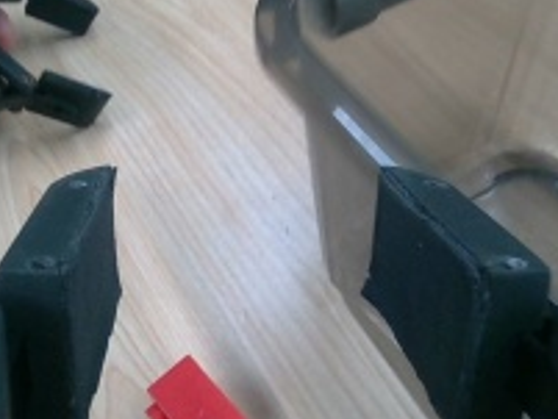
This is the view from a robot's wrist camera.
Is the distance from the camera to the point at (398, 273) greater than the distance to the point at (353, 337)? (Y/N) N.
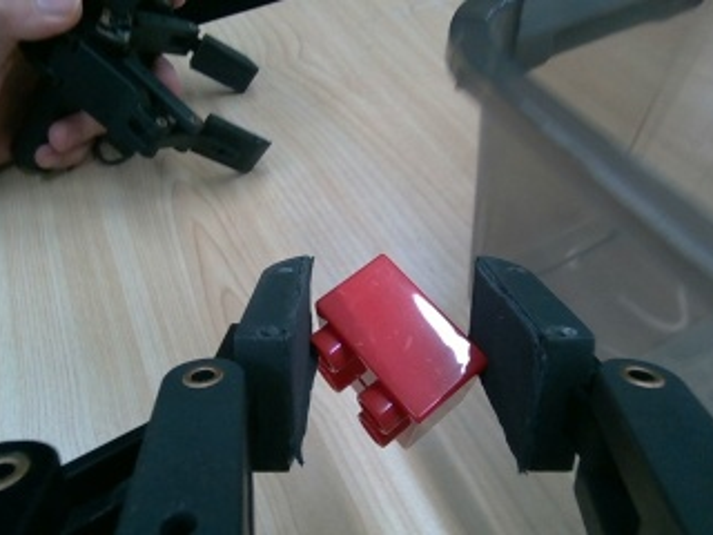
Is the distance from the camera to the point at (339, 132) greater than the distance to the red toy brick at (397, 348)? (Y/N) Y.
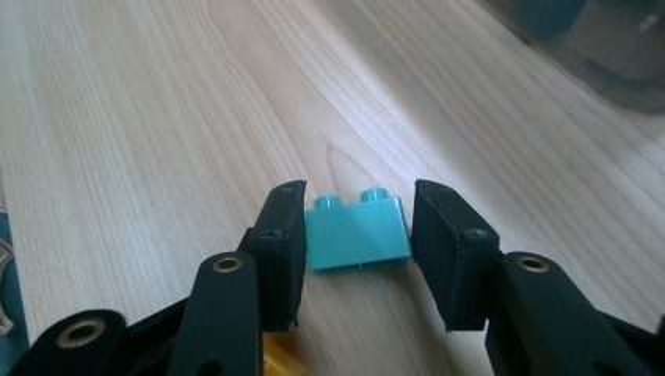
Is the distance from the camera to the point at (614, 88) greater than the distance to the teal brick at (358, 232)? (Y/N) Y.
